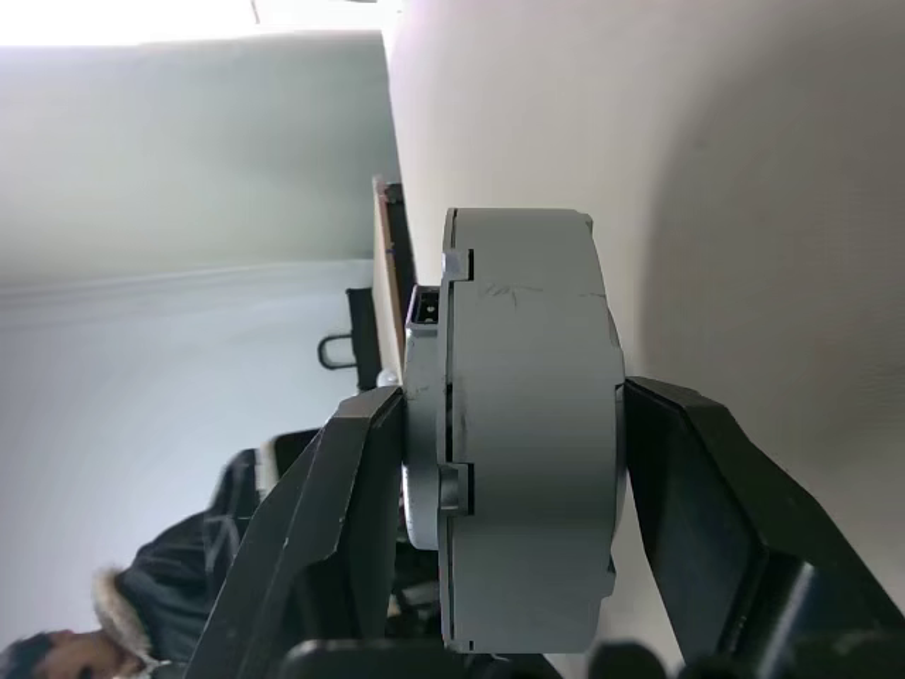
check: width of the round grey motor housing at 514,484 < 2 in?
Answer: yep
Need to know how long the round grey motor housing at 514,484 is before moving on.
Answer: about 3.3 in
